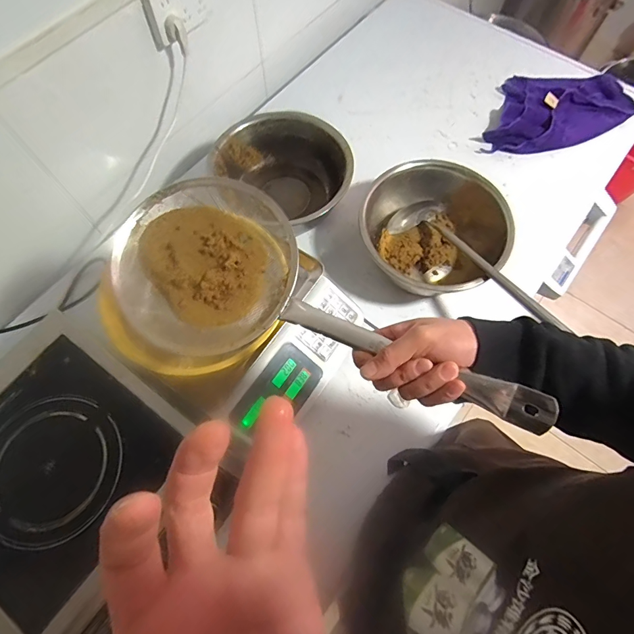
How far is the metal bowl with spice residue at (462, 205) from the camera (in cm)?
83.7
